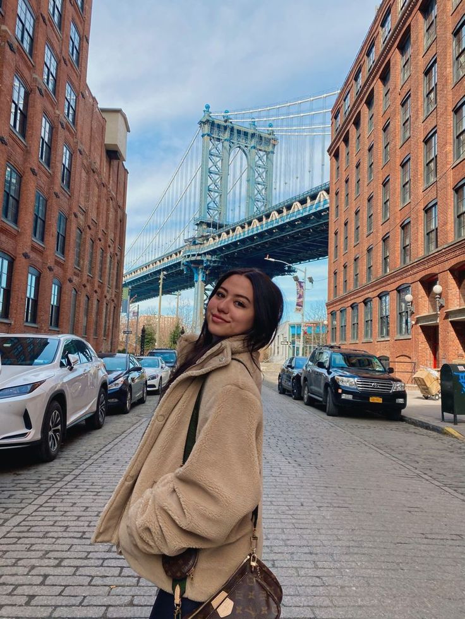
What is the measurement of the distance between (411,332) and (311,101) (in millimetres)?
57399

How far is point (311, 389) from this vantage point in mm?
14781

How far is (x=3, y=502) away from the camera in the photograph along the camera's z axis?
469cm

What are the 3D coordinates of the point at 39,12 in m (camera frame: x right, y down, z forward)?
(-7.73, -11.92, 19.72)

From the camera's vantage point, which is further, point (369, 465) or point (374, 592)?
point (369, 465)

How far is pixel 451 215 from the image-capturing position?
1945 centimetres

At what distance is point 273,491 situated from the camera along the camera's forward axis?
17.7 feet

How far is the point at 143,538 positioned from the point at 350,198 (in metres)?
35.1

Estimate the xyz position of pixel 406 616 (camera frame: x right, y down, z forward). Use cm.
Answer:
(97, 171, 274)

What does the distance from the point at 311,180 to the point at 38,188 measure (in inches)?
1920

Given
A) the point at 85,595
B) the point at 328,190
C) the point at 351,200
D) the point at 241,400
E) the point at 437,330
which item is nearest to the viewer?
the point at 241,400

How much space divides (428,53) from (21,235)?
19.8 meters

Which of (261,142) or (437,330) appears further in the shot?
(261,142)

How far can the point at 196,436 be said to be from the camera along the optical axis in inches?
57.5

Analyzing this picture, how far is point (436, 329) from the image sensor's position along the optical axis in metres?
21.9

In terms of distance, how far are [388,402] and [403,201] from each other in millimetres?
16104

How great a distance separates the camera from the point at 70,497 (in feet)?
16.1

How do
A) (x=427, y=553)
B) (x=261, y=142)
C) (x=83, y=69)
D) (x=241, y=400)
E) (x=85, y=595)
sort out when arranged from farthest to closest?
(x=261, y=142) → (x=83, y=69) → (x=427, y=553) → (x=85, y=595) → (x=241, y=400)

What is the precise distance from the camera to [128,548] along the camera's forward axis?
141 cm

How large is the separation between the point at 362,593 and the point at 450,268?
1813 centimetres

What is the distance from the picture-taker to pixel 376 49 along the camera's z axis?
30812mm

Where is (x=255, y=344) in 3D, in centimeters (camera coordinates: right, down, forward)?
(8, 12, 166)

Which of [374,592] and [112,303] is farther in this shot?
[112,303]
